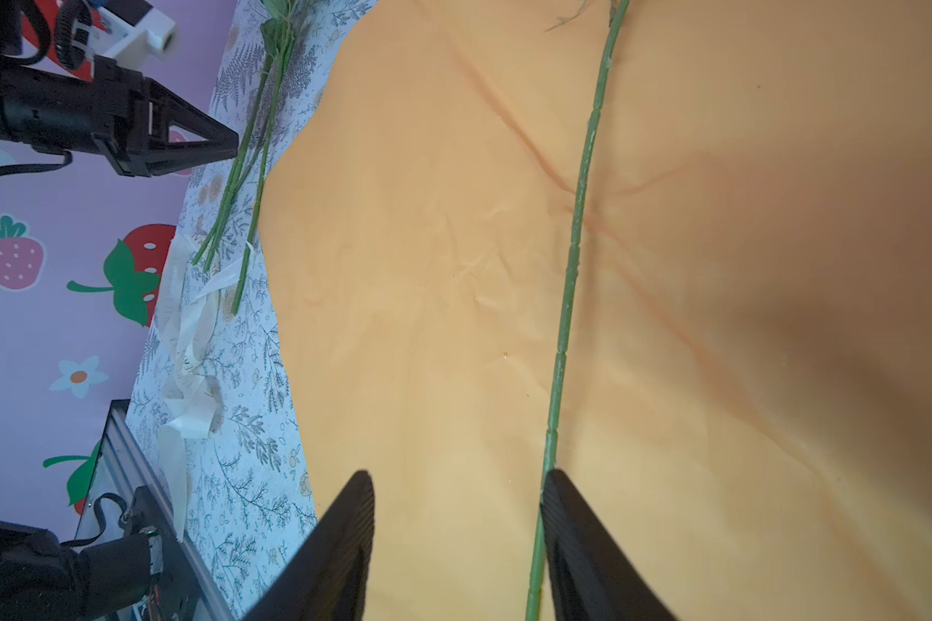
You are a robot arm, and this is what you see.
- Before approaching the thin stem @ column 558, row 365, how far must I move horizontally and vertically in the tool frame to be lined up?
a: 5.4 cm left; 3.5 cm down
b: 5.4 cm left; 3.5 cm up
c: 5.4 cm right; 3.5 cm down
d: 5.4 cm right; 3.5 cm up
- c
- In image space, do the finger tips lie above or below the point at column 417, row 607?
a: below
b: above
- b
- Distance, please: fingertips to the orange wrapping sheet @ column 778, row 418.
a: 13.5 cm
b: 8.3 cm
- a
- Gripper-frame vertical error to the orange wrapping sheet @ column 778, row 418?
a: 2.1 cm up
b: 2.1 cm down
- b
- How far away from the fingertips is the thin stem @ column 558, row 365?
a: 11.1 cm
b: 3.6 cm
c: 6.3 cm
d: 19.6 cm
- a
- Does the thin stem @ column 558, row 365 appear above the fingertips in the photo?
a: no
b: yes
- b
